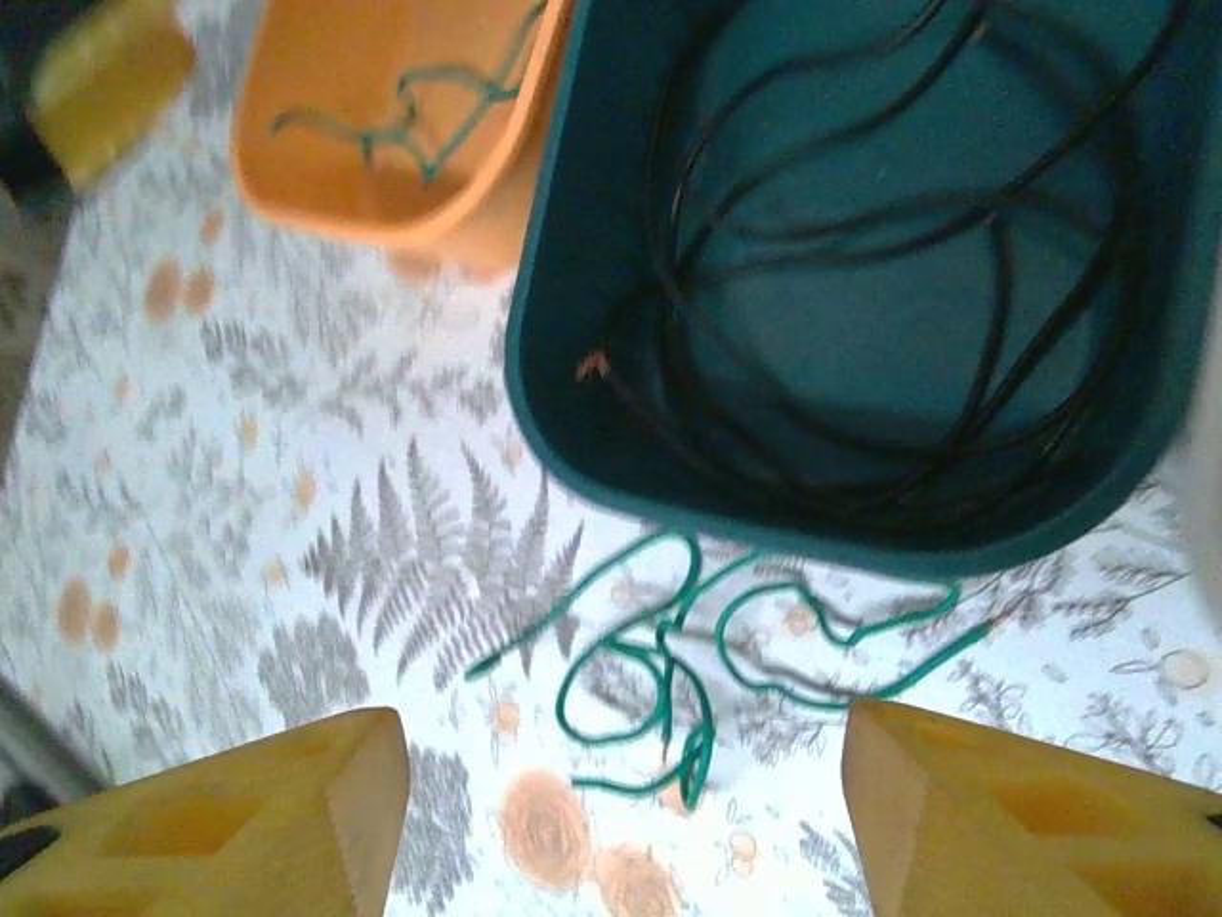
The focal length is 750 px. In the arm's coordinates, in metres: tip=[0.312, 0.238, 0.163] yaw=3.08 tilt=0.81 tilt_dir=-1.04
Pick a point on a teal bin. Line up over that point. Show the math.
Teal bin: at (573, 251)
Where the gripper would land: (877, 665)
Offset right in the picture: about -0.069 m
Offset up in the picture: about 0.127 m
Picture right, in the arm's axes = (cos(yaw), sin(yaw)) = (cos(3.08), sin(3.08)) = (-0.998, 0.062)
Picture up, in the arm's axes = (-sin(yaw), cos(yaw)) = (-0.062, -0.998)
Move = offset right * picture right + offset up * picture up = -0.069 * (-0.998, 0.062) + 0.127 * (-0.062, -0.998) = (0.061, -0.131) m
Target = tip + move = (0.312, 0.238) + (0.061, -0.131) = (0.373, 0.107) m
Length of the move = sqrt(0.061^2 + (-0.131)^2) = 0.145 m
Already lined up (within 0.02 m)? 0.145 >= 0.02, so no
